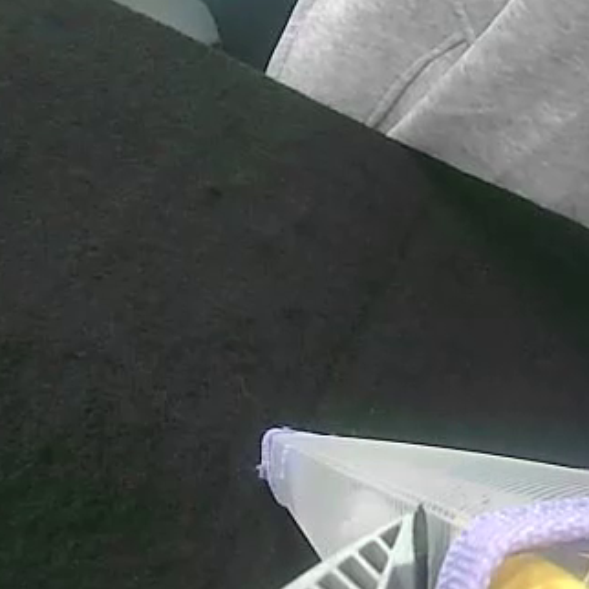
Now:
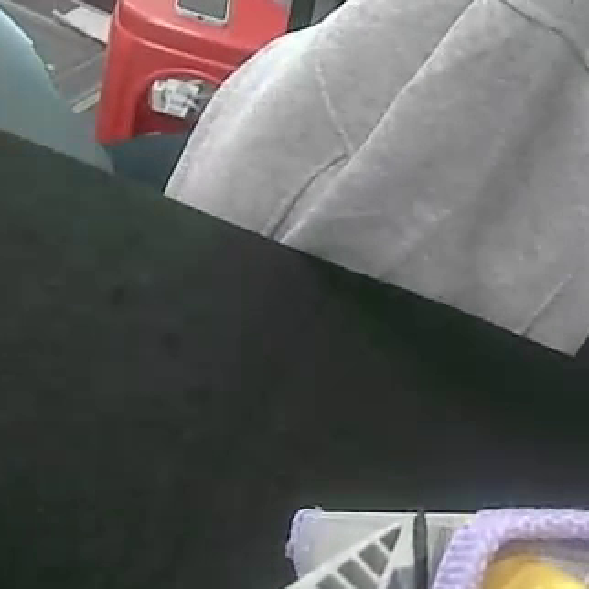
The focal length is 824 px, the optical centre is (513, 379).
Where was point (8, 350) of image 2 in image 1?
[98, 257]
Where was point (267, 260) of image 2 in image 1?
[372, 158]
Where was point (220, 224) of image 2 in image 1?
[323, 111]
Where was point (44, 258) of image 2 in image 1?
[138, 149]
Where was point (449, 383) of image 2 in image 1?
[558, 313]
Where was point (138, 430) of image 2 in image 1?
[228, 355]
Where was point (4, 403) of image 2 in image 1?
[93, 318]
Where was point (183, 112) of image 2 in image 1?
out of view
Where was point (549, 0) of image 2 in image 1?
out of view
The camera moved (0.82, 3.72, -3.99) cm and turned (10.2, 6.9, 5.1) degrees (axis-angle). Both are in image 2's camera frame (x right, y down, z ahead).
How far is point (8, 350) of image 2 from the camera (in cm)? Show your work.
Same point in image 1: (98, 257)
Lens distortion: small
Corrected for the turn = (98, 257) rotated by (-10.2, -6.9, -5.1) degrees = (-35, 445)
Shift in y = 445 - 350 = 95 px
Pixels from centre = 445 - 379 = 66 px
Depth = (focal length * move down - pixels from centre * move ahead) / shift = (824 * 3.72 - 66 * (-3.99)) / 95 = (3065.28 - (-263.34)) / 95 = 3328.62 / 95 = 35.0 cm
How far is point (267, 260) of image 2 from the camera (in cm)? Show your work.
Same point in image 1: (372, 158)
Lens distortion: small
Corrected for the turn = (372, 158) rotated by (-10.2, -6.9, -5.1) degrees = (260, 323)
Shift in y = 323 - 260 = 63 px
Pixels from centre = 323 - 379 = -56 px
Depth = (focal length * move down - pixels from centre * move ahead) / shift = (824 * 3.72 - (-56) * (-3.99)) / 63 = (3065.28 - 223.44) / 63 = 2841.84 / 63 = 45.1 cm
